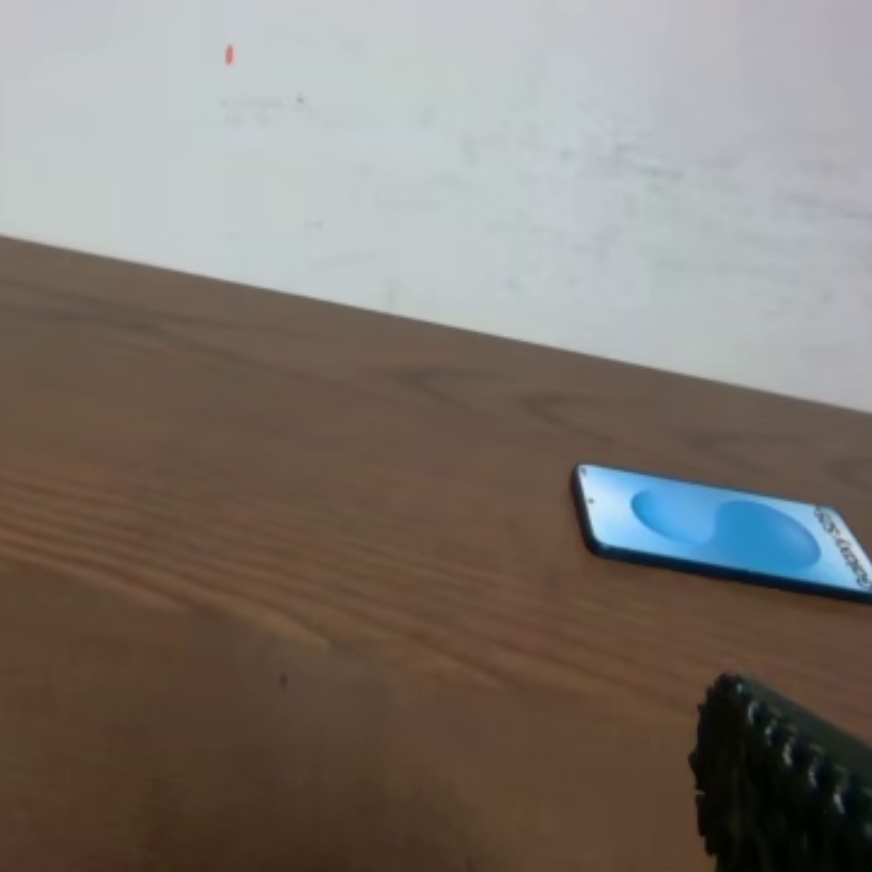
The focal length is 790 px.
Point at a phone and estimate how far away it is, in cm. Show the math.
Position in the image: (662, 521)
Endpoints: (578, 506), (871, 560)
Span in pixels = √((871 - 578)² + (560 - 506)²) = 298 px
Actual span ≈ 15.5 cm
Depth = focal length · actual span / span in pixels = 790 · 15.5 / 298 = 41.1 cm
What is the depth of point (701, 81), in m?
0.500
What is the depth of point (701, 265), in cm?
55.7
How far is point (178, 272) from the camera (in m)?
0.619
